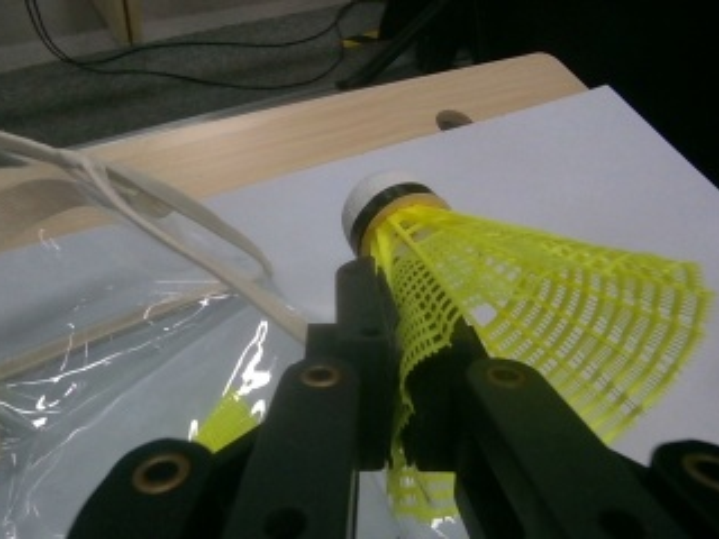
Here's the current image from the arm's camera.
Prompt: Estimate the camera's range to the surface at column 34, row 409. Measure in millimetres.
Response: 289 mm

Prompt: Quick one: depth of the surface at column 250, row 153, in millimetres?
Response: 473 mm

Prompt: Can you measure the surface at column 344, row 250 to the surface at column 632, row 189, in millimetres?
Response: 358 mm

